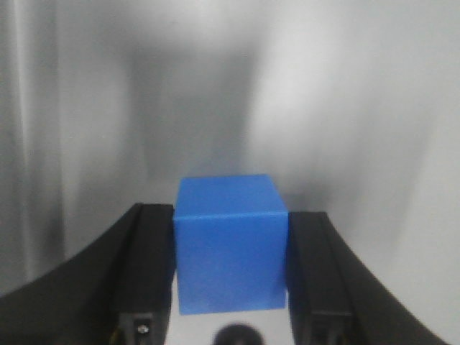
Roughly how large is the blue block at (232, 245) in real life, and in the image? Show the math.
Actual span ~ 4.7 cm
Endpoints: (228, 176), (236, 311)
Apparent span = sqrt((236 - 228)**2 + (311 - 176)**2) = 135 px
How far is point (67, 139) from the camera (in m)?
0.130
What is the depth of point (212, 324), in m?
0.160
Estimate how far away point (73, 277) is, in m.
0.075
